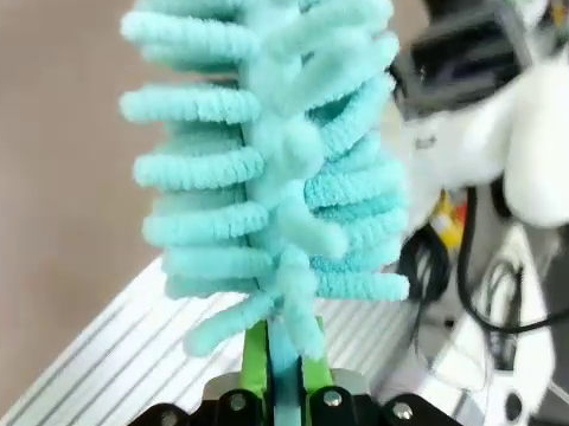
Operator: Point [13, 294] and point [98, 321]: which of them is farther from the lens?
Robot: Point [98, 321].
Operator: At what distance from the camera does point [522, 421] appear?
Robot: 97.5 centimetres.
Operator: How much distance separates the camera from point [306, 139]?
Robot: 10.2 centimetres.
